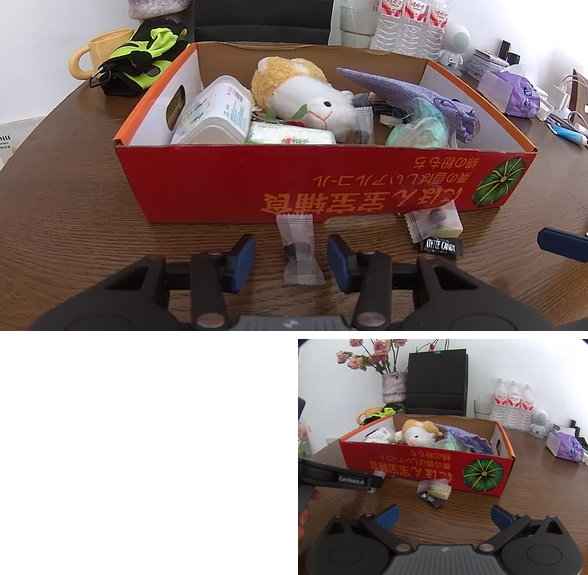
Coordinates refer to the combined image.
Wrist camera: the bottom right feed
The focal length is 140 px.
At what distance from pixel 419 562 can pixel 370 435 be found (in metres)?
0.287

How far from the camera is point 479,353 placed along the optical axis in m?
0.502

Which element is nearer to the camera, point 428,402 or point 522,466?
point 522,466

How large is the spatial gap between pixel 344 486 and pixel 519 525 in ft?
0.490

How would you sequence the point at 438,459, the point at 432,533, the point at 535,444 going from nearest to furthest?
the point at 432,533, the point at 438,459, the point at 535,444

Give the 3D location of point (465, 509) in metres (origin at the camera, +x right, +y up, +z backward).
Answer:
(0.032, -0.073, -0.187)

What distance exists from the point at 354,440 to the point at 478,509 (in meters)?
0.296

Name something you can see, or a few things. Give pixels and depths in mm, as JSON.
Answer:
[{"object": "flower vase", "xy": [393, 386], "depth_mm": 554}, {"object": "black coffee candy", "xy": [431, 498], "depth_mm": 193}, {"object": "black paper bag", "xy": [437, 382], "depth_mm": 515}, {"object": "box", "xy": [406, 459], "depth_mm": 214}, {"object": "wrapped yellowish block", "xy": [440, 490], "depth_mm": 200}, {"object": "purple tissue pack", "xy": [565, 447], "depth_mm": 332}]

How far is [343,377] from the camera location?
0.699m

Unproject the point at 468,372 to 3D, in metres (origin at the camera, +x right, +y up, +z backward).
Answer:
(0.112, 0.388, -0.561)

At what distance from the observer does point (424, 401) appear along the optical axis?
1.846 feet

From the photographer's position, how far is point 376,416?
46.8 cm

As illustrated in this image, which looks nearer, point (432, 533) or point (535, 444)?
point (432, 533)

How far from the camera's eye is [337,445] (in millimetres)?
411

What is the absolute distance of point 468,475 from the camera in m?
0.202

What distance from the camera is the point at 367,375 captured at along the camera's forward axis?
0.670 metres

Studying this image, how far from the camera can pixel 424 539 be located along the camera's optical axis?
5.66 inches

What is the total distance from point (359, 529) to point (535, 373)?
759mm
